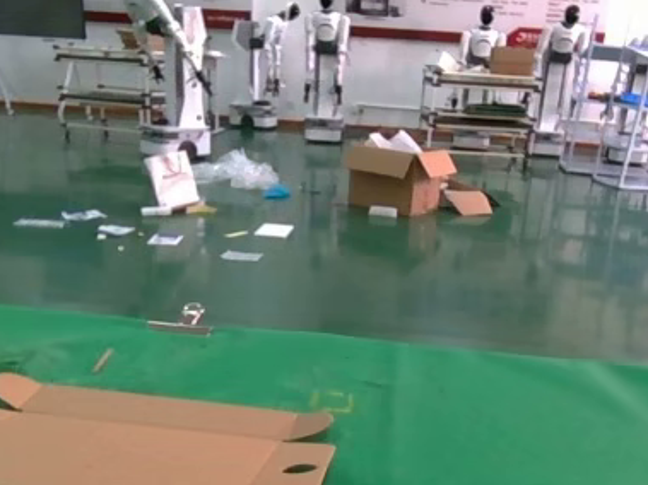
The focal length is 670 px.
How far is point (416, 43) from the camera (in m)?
5.560
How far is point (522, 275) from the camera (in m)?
3.324
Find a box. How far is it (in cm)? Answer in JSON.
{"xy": [397, 180], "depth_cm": 407.8}
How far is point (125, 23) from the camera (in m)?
5.545
